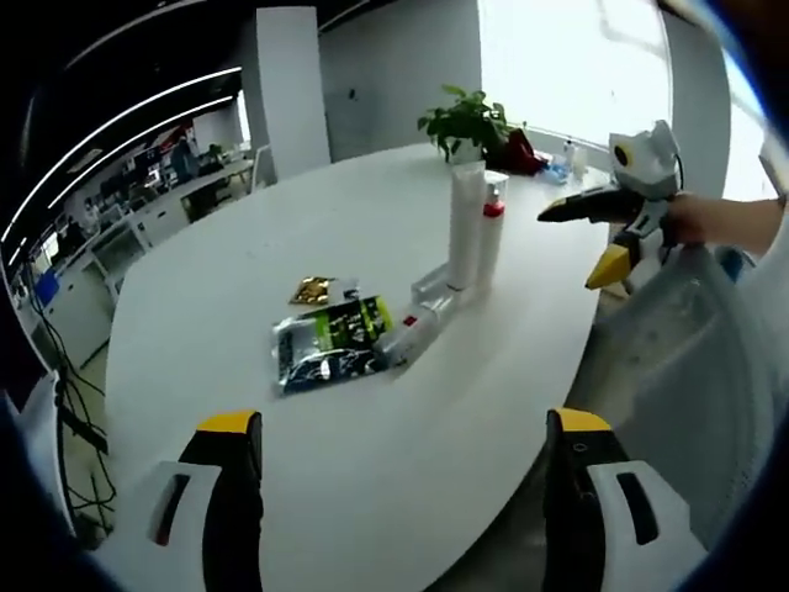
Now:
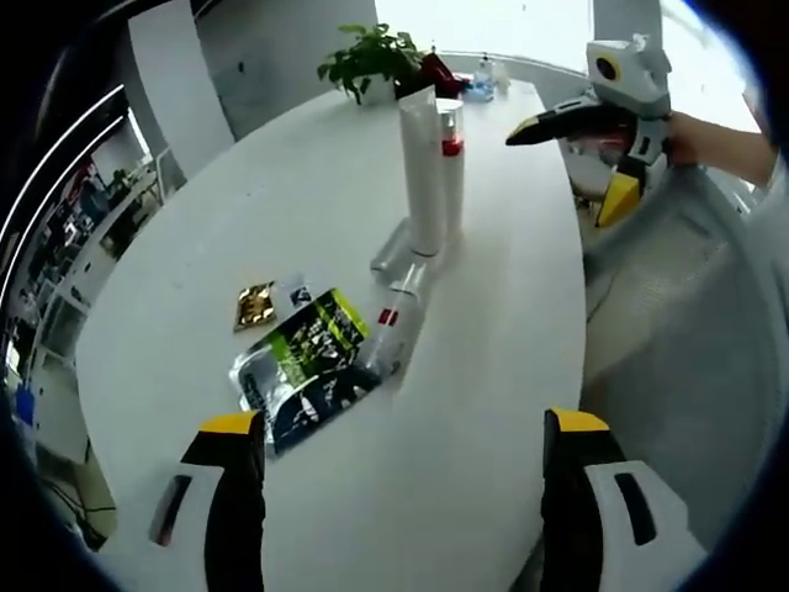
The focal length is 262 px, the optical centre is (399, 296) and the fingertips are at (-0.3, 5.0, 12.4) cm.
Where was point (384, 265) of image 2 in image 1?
[422, 289]
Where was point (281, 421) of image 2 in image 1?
[299, 371]
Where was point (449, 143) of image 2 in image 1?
[490, 207]
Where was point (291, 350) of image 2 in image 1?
[329, 327]
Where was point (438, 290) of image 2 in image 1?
[458, 319]
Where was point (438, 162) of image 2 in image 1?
[477, 219]
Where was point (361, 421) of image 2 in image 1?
[362, 390]
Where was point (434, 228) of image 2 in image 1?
[465, 270]
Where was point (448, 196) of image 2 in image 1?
[482, 249]
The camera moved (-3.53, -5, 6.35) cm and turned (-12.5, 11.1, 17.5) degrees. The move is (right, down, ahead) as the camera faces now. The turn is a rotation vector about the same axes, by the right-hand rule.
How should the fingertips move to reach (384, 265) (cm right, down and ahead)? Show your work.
In image 1: (422, 289)
Lens distortion: small
Without the rotation = (422, 289) rotated by (12.5, -11.1, -17.5) degrees = (359, 232)
Parallax in y = 232 - 265 = -33 px
Pixels from centre = 232 - 296 = -64 px
Depth = (focal length × move down - pixels from centre × move ahead) / parallax = (262 × (-5) - (-64) × 6.35) / (-33) = (-1310 - (-406.4)) / (-33) = -903.6 / (-33) = 27.4 cm
Right of the camera = (x - centre x) × depth / focal length = (384 - 399) × 27.4 / 262 = -1.6 cm
Down from the camera = (y - centre y) × depth / focal length = (265 - 296) × 27.4 / 262 = -3.2 cm
Offset = (right, down, depth) - fingertips = (-1.6, -3.2, 27.4) - (-0.3, 5.0, 12.4) = (-1.3, -8.2, 15.0) cm
Between the fingers? no
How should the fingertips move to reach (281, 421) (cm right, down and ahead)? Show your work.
In image 1: (299, 371)
Lens distortion: too large to triangulate
Depth ≈ 20.8 cm
Right of the camera ≈ -11.1 cm
Down from the camera ≈ 11.8 cm
Offset = (right, down, depth) - fingertips = (-11.1, 11.8, 20.8) - (-0.3, 5.0, 12.4) = (-10.8, 6.8, 8.4) cm
Between the fingers? no
